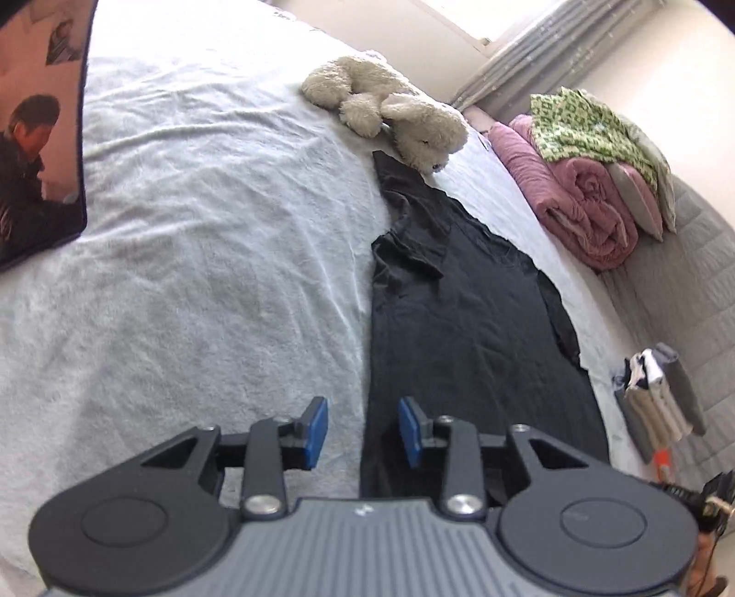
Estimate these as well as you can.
Estimate the distance from the camera to the surface at column 434, row 363. Use centimeters. 25.4cm
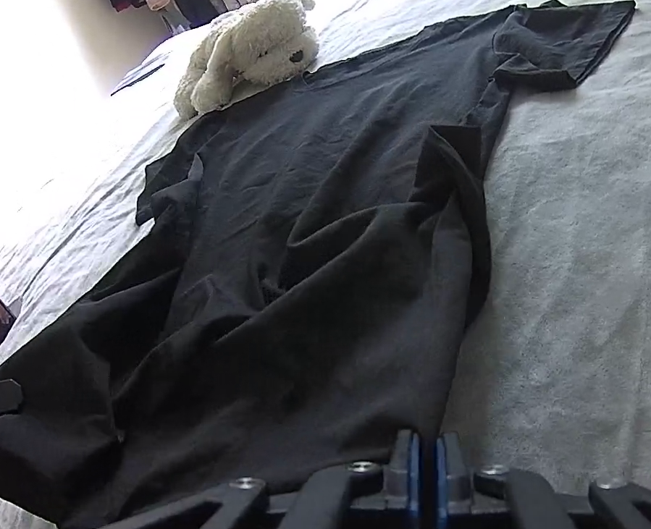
Estimate the distance from the camera to the surface at column 171, row 263. Use centimeters. 42.6cm
